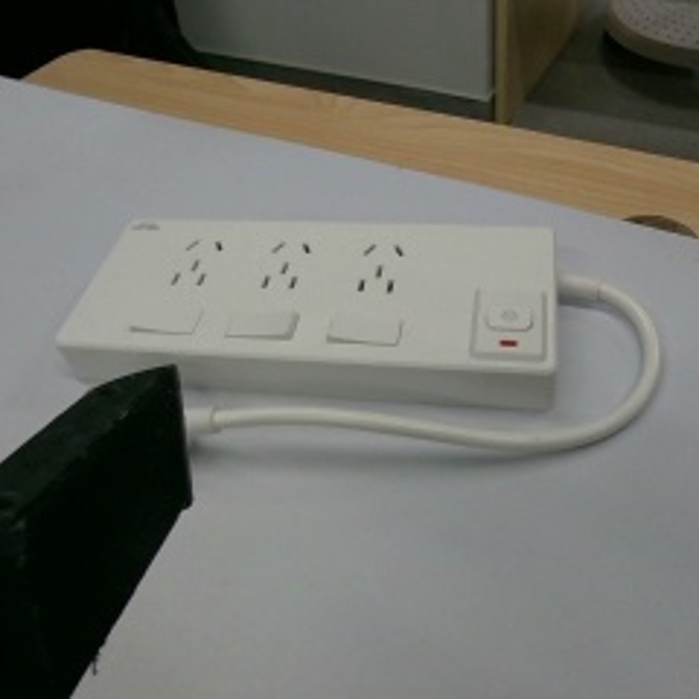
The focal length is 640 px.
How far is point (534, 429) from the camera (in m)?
0.250
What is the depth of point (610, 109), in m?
1.508
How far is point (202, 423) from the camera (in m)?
0.235
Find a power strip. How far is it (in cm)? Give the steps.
Position in the image: (380, 313)
Edge pixels: (81, 303), (555, 318)
Size in pixels = √((555 - 81)² + (318 - 303)²) = 474 px
Real size ≈ 20.9 cm
Distance from the camera = focal length × real size / size in pixels = 640 × 20.9 / 474 = 28.2 cm
